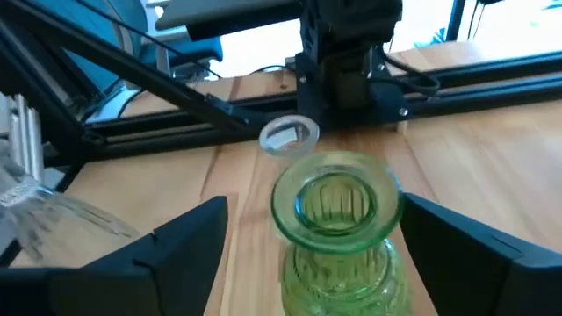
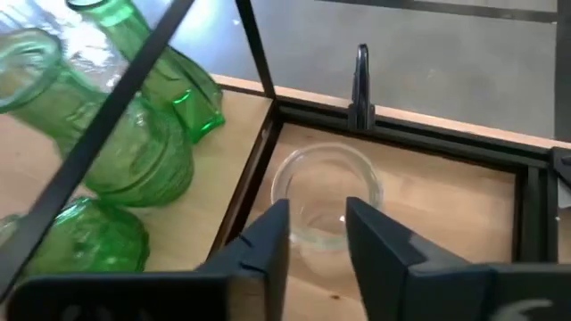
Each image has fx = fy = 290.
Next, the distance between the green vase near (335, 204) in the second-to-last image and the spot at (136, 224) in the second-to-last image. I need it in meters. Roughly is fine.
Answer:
0.26 metres
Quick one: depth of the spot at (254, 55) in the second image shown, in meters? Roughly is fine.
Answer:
0.22 metres
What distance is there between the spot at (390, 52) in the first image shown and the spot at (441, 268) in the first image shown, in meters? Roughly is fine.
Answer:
0.45 metres
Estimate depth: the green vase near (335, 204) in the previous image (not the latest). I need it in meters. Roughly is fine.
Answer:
0.10 metres
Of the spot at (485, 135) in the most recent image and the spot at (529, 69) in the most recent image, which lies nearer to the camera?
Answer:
the spot at (485, 135) in the most recent image
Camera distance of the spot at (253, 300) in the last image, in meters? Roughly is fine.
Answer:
0.05 metres
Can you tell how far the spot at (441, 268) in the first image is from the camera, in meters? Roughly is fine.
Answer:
0.08 metres
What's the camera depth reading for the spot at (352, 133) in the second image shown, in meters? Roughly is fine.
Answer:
0.28 metres
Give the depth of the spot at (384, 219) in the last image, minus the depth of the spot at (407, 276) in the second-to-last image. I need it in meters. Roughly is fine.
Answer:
-0.13 metres
